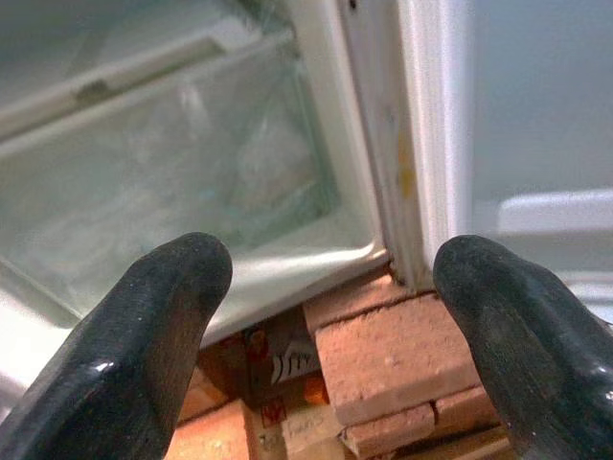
Comparing how far pixel (277,201) and pixel (242,51) are from the camera, the farther is pixel (277,201).
Pixel (426,405) appears at a camera distance of 16.8 inches.
The distance from the camera to pixel (248,416) is 21.9 inches.
In the real scene, pixel (277,201) and pixel (426,405) are separated by 11.2 inches, point to point.
From the viewpoint of this photo, pixel (336,176) is 18.2 inches away.
Between pixel (242,51) and pixel (248,416), the distance is 18.6 inches.
The camera is separated from pixel (517,201) by 9.1 inches.
